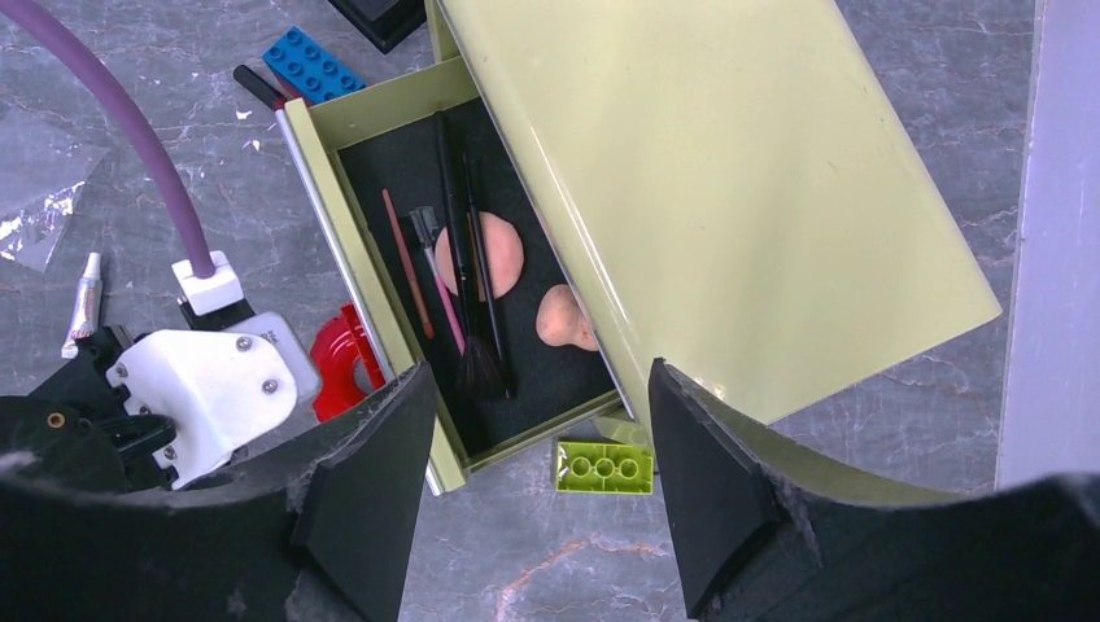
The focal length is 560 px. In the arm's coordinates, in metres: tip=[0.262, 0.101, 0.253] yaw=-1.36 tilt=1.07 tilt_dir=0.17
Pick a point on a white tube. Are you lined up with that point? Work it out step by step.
White tube: at (90, 285)
Where the gripper would land if lowered straight down: (517, 398)
Error right in the picture: about -0.282 m
Error up in the picture: about 0.073 m
Picture right, in the arm's axes = (cos(yaw), sin(yaw)) = (cos(-1.36), sin(-1.36)) = (0.209, -0.978)
Picture up, in the arm's axes = (-sin(yaw), cos(yaw)) = (0.978, 0.209)
Move = error right * picture right + error up * picture up = -0.282 * (0.209, -0.978) + 0.073 * (0.978, 0.209) = (0.012, 0.291) m
Goal = tip + move = (0.262, 0.101) + (0.012, 0.291) = (0.274, 0.392) m
Distance to move = sqrt(0.012^2 + 0.291^2) = 0.291 m
Lined up (within 0.02 m)? 0.291 >= 0.02, so no
